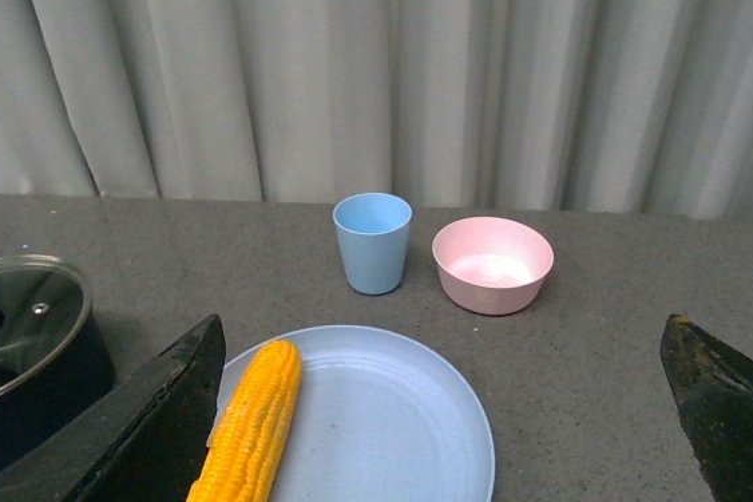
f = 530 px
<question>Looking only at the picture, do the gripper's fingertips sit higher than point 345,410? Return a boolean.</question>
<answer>True.</answer>
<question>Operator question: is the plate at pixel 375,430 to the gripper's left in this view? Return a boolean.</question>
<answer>True</answer>
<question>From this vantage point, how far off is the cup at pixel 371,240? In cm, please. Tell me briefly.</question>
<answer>Close to 49.4 cm.</answer>
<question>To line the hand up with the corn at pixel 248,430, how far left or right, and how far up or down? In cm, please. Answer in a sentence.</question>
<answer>Move the gripper 10.0 cm to the left and 22.8 cm down.</answer>
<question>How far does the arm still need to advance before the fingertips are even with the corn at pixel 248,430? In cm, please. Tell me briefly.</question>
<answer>About 15.1 cm.</answer>
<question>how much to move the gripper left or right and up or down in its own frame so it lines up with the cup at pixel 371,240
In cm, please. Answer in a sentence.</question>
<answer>In the gripper frame, pointing the fingers straight at the cup at pixel 371,240 calls for a shift of 2.5 cm to the left and 20.3 cm down.</answer>
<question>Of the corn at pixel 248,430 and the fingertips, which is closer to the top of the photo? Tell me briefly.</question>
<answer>The fingertips are closer to the top edge than the corn at pixel 248,430.</answer>
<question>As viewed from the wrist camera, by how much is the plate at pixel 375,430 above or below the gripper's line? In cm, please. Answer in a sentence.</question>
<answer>Offset is 27.2 cm down.</answer>
